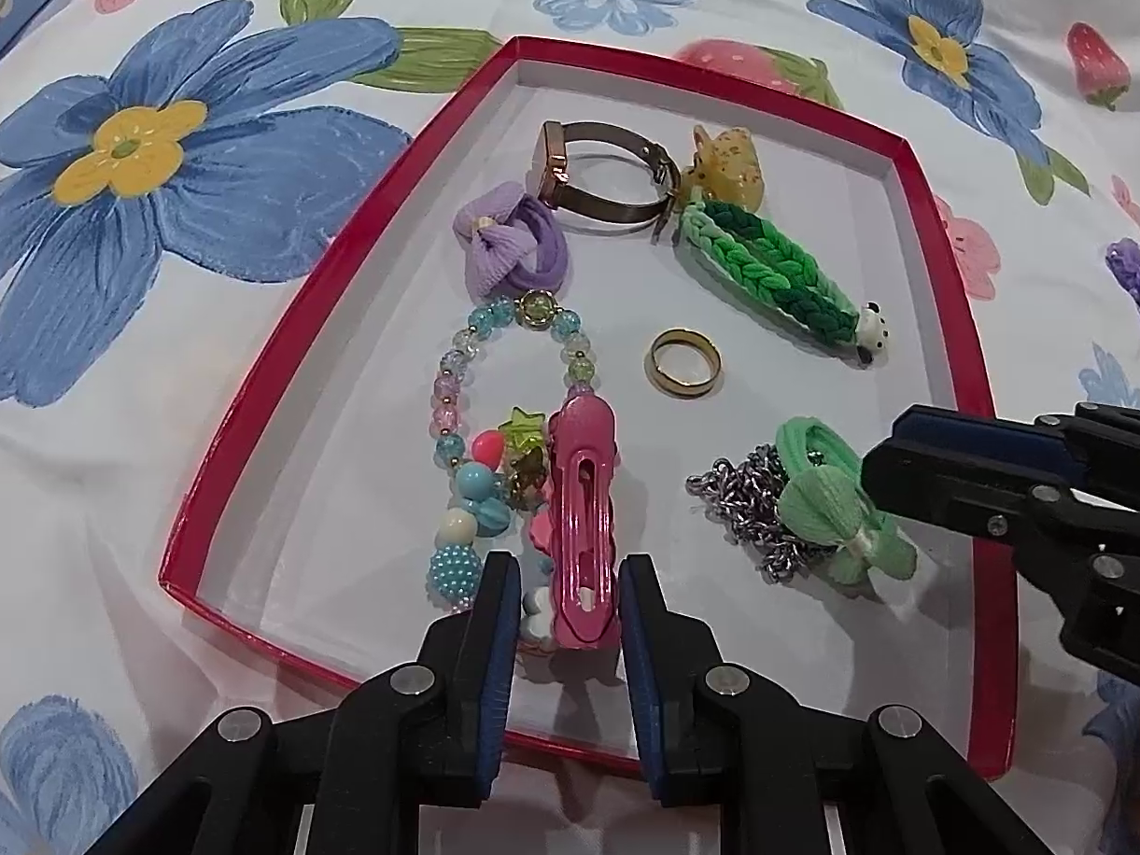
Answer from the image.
Input: What does the glossy pink clip measure across? Measure in mm.
Output: 13
Input: The glossy pink clip: how long? Measure in mm.
Output: 57
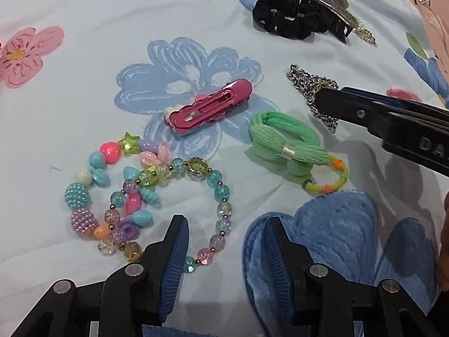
Input: What does the pink clip measure across? Measure in mm.
Output: 16
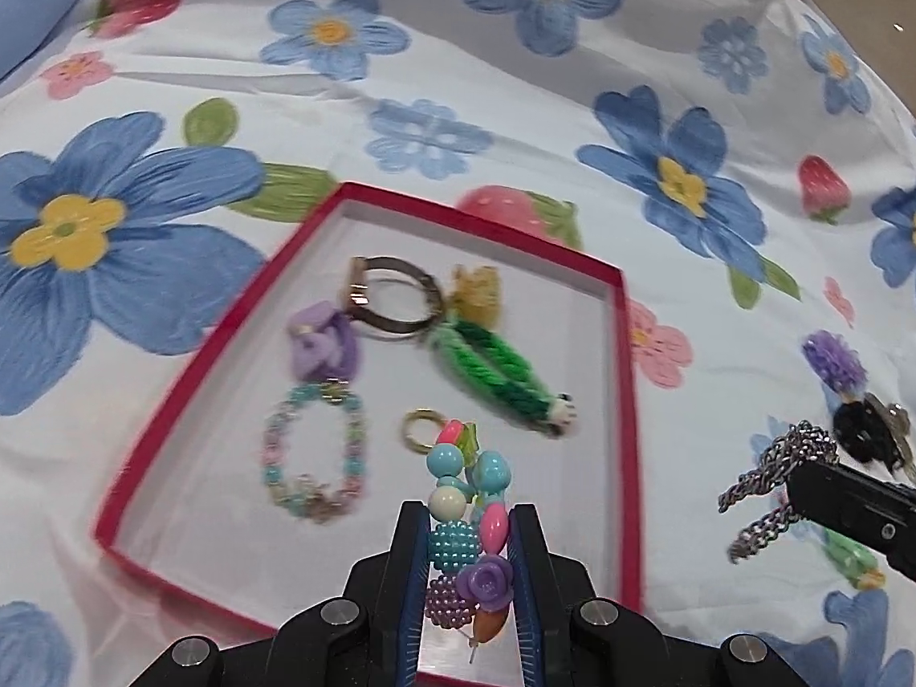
Input: What does the purple flower charm located at 327,352 measure across? Measure in mm.
Output: 35
